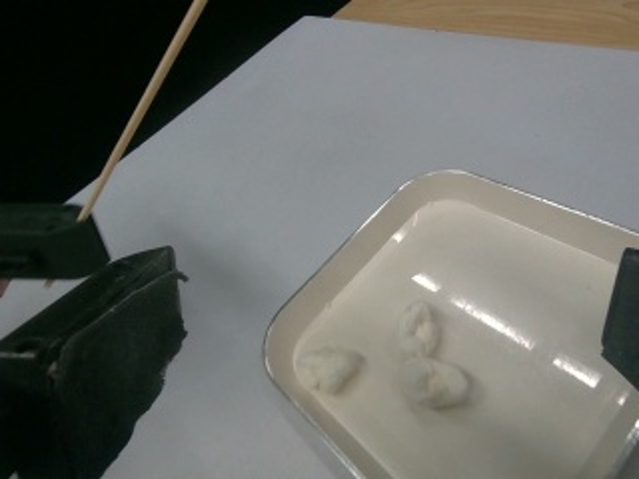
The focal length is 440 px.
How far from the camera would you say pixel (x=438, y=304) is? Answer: 0.212 meters
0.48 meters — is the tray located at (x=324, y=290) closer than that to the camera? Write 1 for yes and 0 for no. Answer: 1
